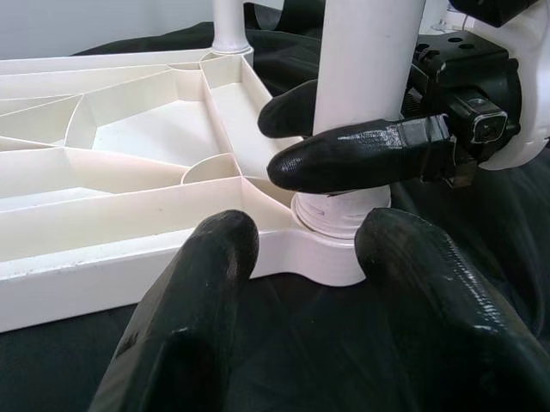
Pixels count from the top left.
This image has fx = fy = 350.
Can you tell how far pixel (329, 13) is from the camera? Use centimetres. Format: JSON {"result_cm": 6.6}
